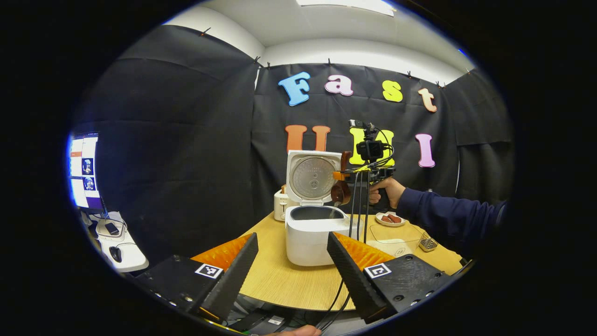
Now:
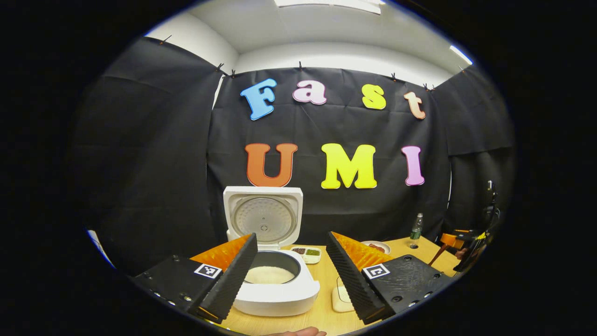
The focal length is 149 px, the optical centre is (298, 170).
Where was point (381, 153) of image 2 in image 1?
[398, 138]
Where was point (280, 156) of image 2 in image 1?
[315, 136]
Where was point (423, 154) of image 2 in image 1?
[434, 141]
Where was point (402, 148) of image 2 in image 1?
[416, 135]
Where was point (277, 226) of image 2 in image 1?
[324, 183]
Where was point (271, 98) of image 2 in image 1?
[306, 88]
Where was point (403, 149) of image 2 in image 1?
[416, 136]
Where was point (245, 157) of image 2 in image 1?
[285, 136]
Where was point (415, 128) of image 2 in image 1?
[428, 119]
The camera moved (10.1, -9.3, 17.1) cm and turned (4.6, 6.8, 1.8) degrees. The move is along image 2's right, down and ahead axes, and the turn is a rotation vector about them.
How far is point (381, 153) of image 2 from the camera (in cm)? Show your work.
Same point in image 1: (398, 138)
Lens distortion: too large to triangulate
Depth ≈ 78.2 cm
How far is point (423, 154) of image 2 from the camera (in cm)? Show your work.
Same point in image 1: (434, 141)
Lens distortion: too large to triangulate
Depth ≈ 69.8 cm
